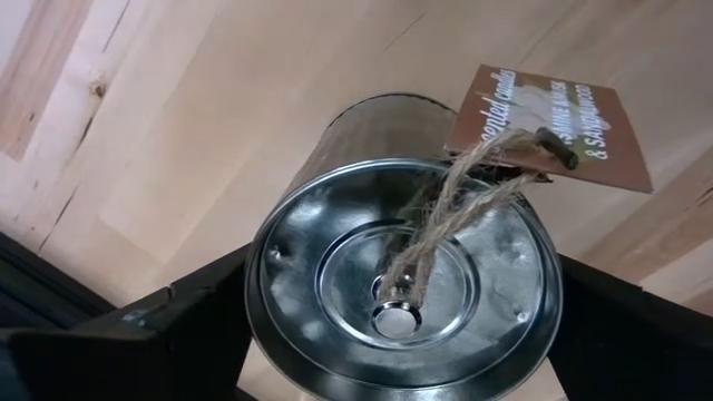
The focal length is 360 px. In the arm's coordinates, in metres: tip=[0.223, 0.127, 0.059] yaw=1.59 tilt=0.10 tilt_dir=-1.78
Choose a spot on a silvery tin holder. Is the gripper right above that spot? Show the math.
Silvery tin holder: pixel (403, 292)
Spot straight below the gripper: (392, 267)
Error right in the picture ~ 0.003 m
Error up in the picture ~ 0.007 m, ignoring height (the point only appears below the landing spot because of the viewpoint)
Picture right, in the arm's axes = (cos(yaw), sin(yaw)) = (cos(1.59), sin(1.59)) = (-0.019, 1.000)
Picture up, in the arm's axes = (-sin(yaw), cos(yaw)) = (-1.000, -0.019)
Move = error right * picture right + error up * picture up = 0.003 * (-0.019, 1.000) + 0.007 * (-1.000, -0.019) = (-0.007, 0.003) m
New position = tip + move = (0.223, 0.127) + (-0.007, 0.003) = (0.216, 0.130) m
Length of the move = sqrt((-0.007)**2 + 0.003**2) = 0.008 m
Lined up (within 0.02 m)? 0.008 < 0.02, so yes
